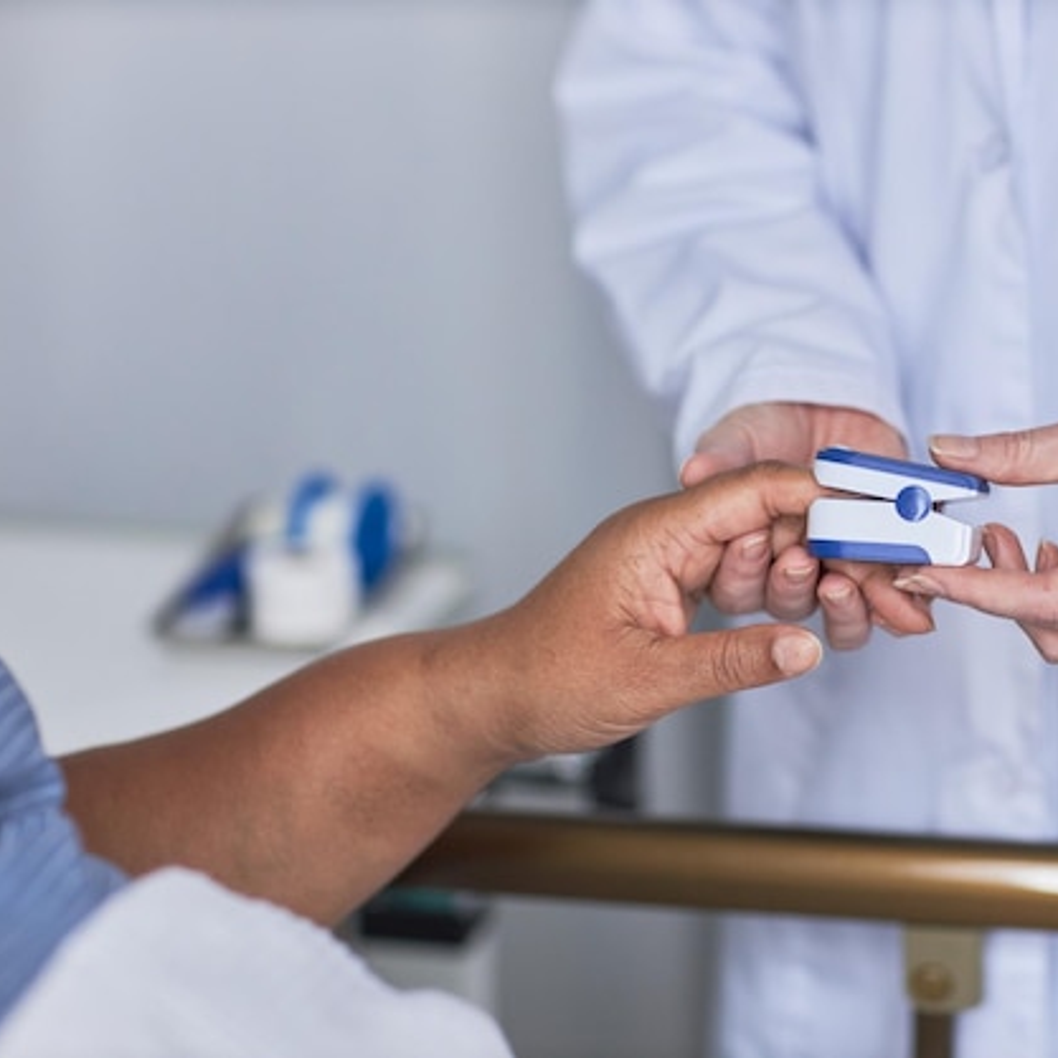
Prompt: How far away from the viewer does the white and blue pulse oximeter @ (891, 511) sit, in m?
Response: 1.20 m

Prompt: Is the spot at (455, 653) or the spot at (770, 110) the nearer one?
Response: the spot at (455, 653)

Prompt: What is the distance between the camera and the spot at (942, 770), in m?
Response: 1.48 m

